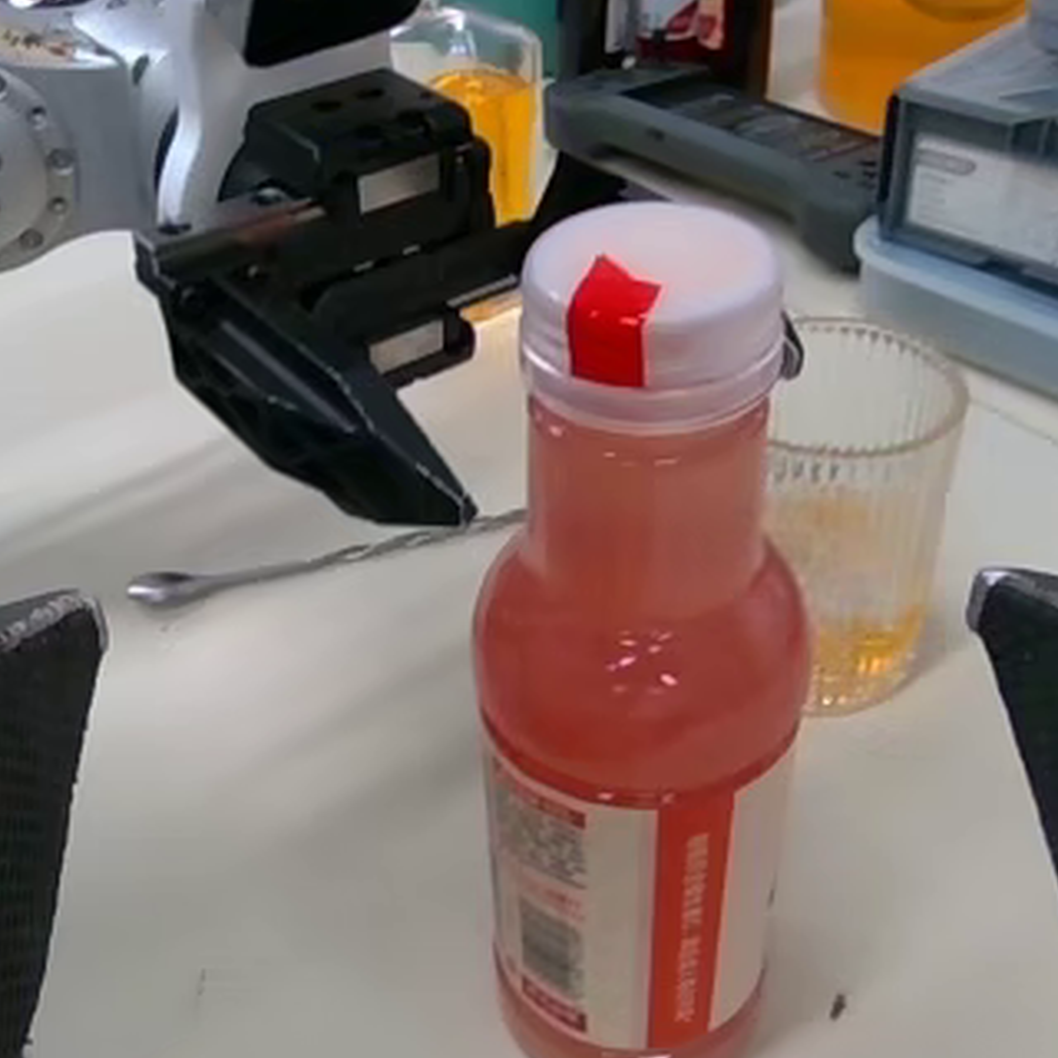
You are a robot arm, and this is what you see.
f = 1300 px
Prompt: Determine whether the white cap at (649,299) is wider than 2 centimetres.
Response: yep

